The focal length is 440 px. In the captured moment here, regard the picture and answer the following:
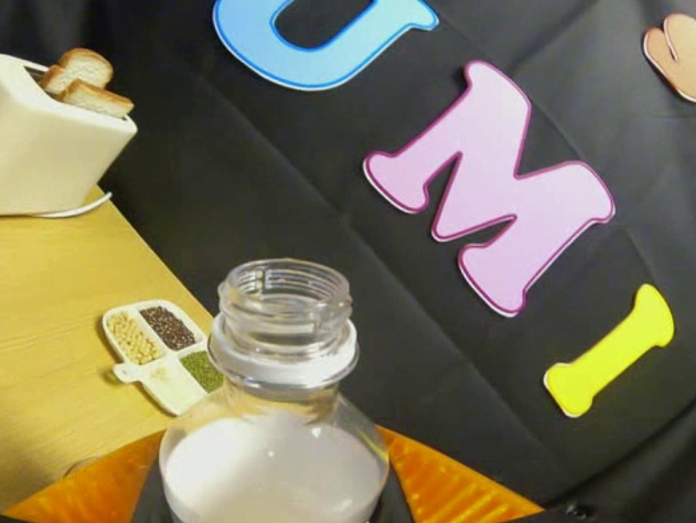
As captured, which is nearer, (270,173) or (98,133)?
(98,133)

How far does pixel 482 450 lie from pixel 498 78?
0.735m

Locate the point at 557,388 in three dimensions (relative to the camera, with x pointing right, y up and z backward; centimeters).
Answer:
(39.0, -26.1, -70.5)

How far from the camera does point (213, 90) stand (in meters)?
0.628

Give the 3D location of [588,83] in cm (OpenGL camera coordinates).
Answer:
(43.9, 34.6, -62.8)

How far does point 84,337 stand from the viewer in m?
0.373

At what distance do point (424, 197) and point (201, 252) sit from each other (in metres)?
0.361

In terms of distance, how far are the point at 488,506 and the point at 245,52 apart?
0.724 m

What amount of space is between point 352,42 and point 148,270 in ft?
1.679

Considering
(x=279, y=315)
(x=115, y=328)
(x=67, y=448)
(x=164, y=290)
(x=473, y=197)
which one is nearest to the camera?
(x=279, y=315)

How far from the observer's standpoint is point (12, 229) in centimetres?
39.3

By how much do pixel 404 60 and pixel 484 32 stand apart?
161 millimetres

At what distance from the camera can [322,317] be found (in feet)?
0.303

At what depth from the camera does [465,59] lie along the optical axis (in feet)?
2.034

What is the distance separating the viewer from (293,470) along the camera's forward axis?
0.318 feet

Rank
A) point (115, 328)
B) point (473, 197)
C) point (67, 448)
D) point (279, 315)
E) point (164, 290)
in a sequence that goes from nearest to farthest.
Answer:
point (279, 315)
point (67, 448)
point (115, 328)
point (164, 290)
point (473, 197)

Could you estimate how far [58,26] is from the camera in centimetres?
62.9

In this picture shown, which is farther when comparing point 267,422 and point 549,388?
point 549,388

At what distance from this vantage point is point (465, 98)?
630mm

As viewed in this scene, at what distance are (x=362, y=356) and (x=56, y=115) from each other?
1.892 feet

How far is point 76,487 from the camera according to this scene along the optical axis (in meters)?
0.086

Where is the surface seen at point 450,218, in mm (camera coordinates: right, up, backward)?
(159, 74, -657)

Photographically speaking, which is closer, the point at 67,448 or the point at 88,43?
the point at 67,448
